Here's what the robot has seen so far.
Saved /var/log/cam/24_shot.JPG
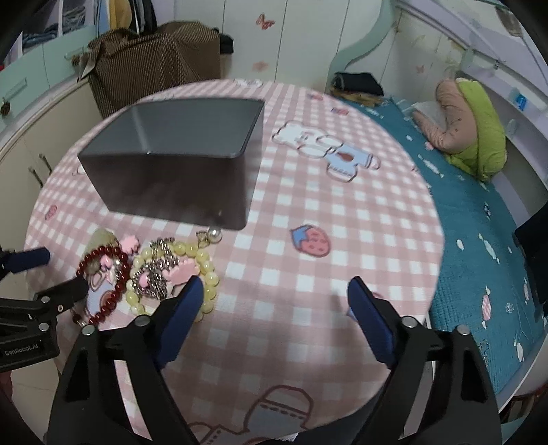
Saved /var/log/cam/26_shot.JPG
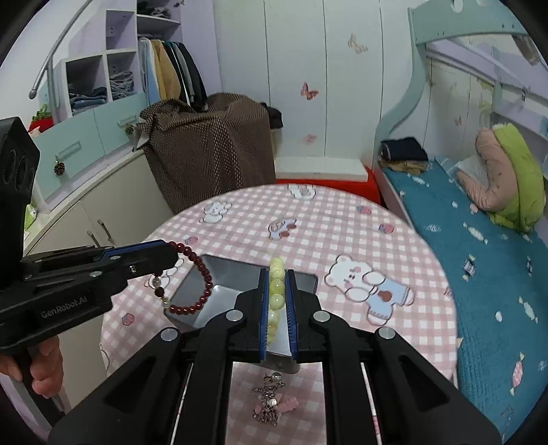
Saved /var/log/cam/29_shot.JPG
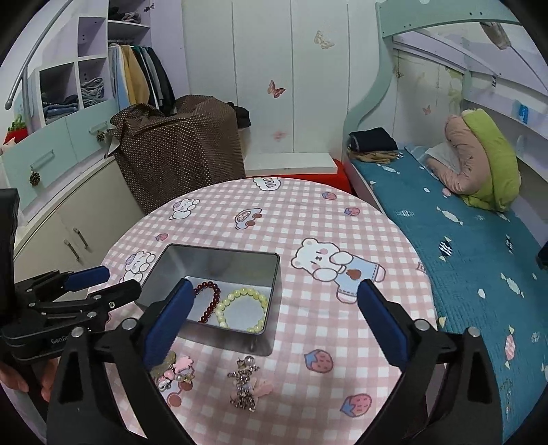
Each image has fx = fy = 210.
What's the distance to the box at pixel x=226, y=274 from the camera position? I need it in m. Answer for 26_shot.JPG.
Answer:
0.260 m
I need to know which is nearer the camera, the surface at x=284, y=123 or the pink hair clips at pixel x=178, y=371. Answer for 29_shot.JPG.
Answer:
the pink hair clips at pixel x=178, y=371
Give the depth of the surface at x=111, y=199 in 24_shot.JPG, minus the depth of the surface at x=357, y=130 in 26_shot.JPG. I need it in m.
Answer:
-1.182 m
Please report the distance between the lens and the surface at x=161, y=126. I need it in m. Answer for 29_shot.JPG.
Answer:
0.730 m
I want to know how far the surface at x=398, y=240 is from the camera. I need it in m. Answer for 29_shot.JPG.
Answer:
0.312 m
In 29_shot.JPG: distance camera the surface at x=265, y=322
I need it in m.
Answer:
0.159 m
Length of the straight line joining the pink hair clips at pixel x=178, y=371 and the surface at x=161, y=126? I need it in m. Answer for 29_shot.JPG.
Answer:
0.877 m
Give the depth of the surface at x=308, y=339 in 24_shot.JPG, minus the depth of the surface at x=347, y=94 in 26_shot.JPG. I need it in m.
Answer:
-1.074 m
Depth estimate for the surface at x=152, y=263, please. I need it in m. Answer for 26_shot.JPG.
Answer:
0.121 m
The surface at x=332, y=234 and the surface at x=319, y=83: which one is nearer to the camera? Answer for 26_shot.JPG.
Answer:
the surface at x=332, y=234
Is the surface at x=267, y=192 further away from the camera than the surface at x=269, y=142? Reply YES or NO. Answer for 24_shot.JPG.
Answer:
NO
